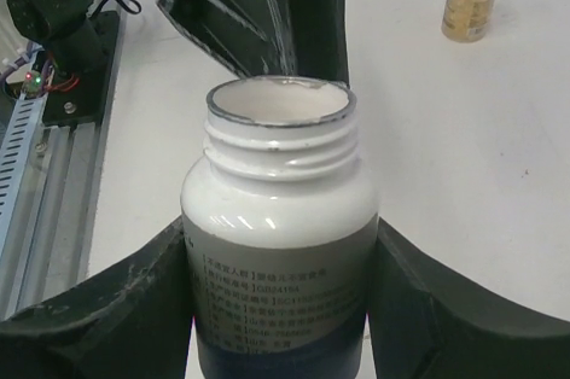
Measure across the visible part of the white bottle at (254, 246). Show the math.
Real size: about 4.4 cm
Edges: (187, 246), (372, 246)
Size in the image = 372 - 187 = 185 px
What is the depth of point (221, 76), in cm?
54.8
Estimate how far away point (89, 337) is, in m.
0.064
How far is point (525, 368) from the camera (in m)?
0.050
